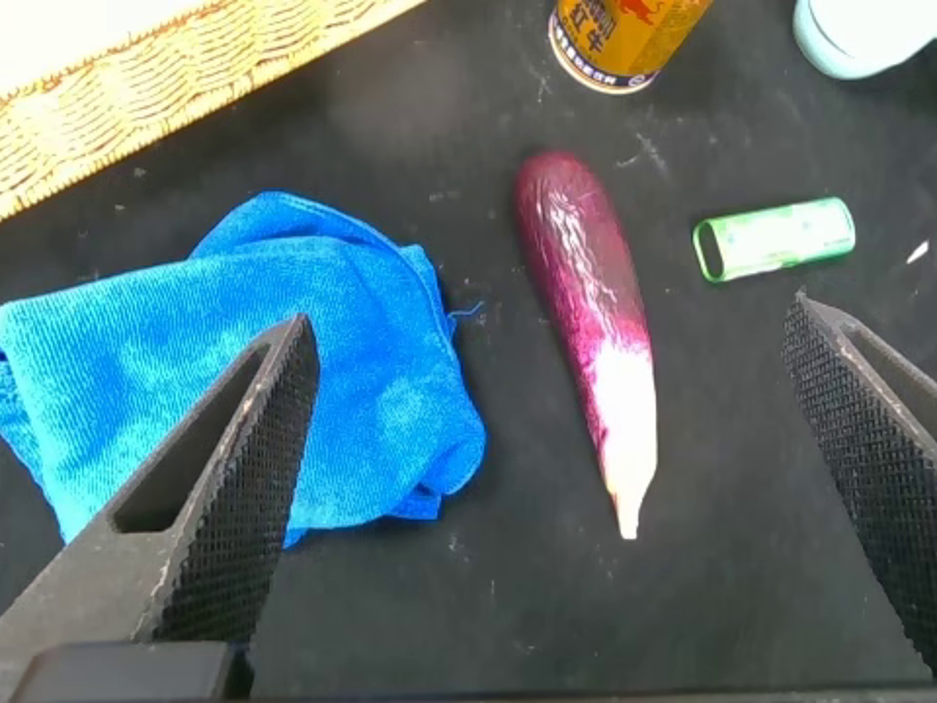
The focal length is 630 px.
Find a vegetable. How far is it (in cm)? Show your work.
Location: (574, 245)
Endpoints: (544, 155), (651, 478)
Apparent span = √((651 - 544)² + (478 - 155)²) = 340 px
True span ≈ 14.9 cm
Depth = focal length · true span / apparent span = 630 · 14.9 / 340 = 27.6 cm
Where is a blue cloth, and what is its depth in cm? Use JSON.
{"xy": [110, 352], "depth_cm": 19.3}
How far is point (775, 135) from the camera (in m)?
0.35
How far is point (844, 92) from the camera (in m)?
0.37
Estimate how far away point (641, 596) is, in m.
0.28
